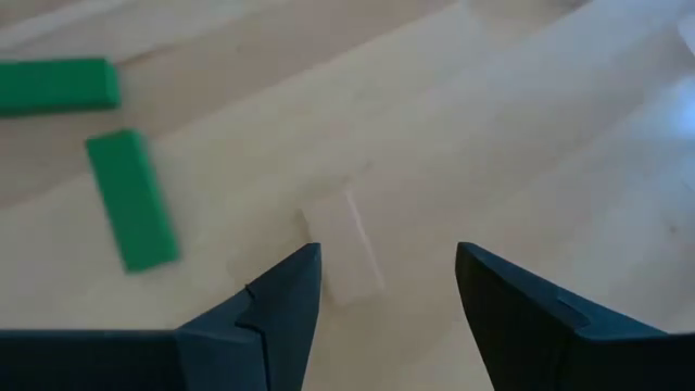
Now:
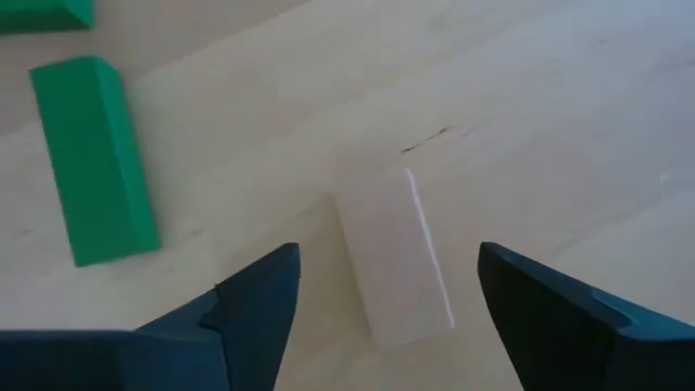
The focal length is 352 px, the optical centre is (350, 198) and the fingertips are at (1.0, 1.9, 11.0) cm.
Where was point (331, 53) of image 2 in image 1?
[290, 119]
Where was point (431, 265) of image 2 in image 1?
[365, 249]
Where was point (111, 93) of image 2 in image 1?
[143, 154]
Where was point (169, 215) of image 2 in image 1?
[186, 234]
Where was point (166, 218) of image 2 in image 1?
[184, 236]
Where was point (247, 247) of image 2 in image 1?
[242, 252]
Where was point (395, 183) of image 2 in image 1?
[339, 200]
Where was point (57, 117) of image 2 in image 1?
[109, 171]
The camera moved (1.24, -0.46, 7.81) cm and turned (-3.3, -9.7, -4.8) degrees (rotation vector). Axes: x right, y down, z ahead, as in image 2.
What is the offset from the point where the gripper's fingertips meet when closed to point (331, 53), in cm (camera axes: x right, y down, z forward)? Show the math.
Same point in image 1: (290, 119)
Lens distortion: small
Without the rotation = (290, 119) rotated by (3.3, 9.7, 4.8) degrees = (357, 96)
Parallax in y = 96 − 53 = 43 px
Pixels from centre = 96 − 198 = -102 px
Depth = (focal length × move down − pixels from centre × move ahead) / parallax = (352 × (-0.46) − (-102) × 7.81) / 43 = (-161.92 − (-796.62)) / 43 = 634.7 / 43 = 14.8 cm
Right of the camera = (x − centre x) × depth / focal length = (331 − 350) × 14.8 / 352 = -0.8 cm
Down from the camera = (y − centre y) × depth / focal length = (53 − 198) × 14.8 / 352 = -6.1 cm
From the fingertips = (right, down, depth) − fingertips = (-0.8, -6.1, 14.8) − (1.0, 1.9, 11.0) = (-1.8, -8.0, 3.8) cm
If I closed now, would that point be between the fingertips? no
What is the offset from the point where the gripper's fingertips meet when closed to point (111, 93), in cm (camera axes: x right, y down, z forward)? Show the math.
Same point in image 1: (143, 154)
Lens distortion: small
Without the rotation = (143, 154) rotated by (3.3, 9.7, 4.8) degrees = (220, 124)
Parallax in x = 220 − 111 = 109 px
Pixels from centre = 220 − 350 = -130 px
Depth = (focal length × move right − pixels from centre × move ahead) / parallax = (352 × 1.24 − (-130) × 7.81) / 109 = (436.48 − (-1015.3)) / 109 = 1451.78 / 109 = 13.3 cm
Right of the camera = (x − centre x) × depth / focal length = (111 − 350) × 13.3 / 352 = -9.0 cm
Down from the camera = (y − centre y) × depth / focal length = (93 − 198) × 13.3 / 352 = -4.0 cm
From the fingertips = (right, down, depth) − fingertips = (-9.0, -4.0, 13.3) − (1.0, 1.9, 11.0) = (-10.0, -5.9, 2.3) cm
If I closed now, would that point be between the fingertips? no
